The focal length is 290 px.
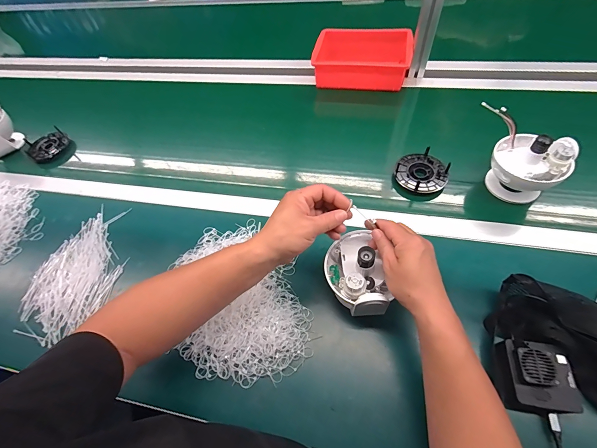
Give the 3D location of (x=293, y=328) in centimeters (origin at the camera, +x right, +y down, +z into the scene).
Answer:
(-0.7, 16.2, 45.2)

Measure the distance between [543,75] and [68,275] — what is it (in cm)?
115.3

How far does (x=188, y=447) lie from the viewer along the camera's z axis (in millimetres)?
307

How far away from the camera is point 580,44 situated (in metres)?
1.10

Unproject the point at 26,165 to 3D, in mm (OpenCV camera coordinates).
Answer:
(-709, -153, 760)

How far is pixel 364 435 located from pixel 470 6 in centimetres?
158.0

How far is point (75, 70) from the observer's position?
988 millimetres

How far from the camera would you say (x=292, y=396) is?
16.25 inches

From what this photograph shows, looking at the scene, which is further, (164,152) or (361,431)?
(164,152)

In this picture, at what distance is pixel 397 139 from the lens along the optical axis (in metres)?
0.92

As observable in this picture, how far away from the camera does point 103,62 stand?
995 millimetres

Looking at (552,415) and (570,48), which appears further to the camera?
(570,48)

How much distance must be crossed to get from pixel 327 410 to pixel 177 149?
962 millimetres

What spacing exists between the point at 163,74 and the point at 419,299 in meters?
1.01

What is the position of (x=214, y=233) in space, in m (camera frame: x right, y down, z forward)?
(-0.164, 0.019, 0.568)

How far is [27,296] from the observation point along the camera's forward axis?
533 millimetres

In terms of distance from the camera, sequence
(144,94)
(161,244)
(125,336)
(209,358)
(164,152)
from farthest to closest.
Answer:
(164,152)
(144,94)
(161,244)
(209,358)
(125,336)

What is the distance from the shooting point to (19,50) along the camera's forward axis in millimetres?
1433

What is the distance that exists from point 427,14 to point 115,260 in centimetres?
83.2

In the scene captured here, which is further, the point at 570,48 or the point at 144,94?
the point at 570,48

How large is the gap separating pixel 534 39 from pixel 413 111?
2.688 feet

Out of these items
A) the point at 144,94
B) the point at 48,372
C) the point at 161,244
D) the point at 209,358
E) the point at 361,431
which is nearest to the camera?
the point at 48,372

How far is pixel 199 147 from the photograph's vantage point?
1066 mm
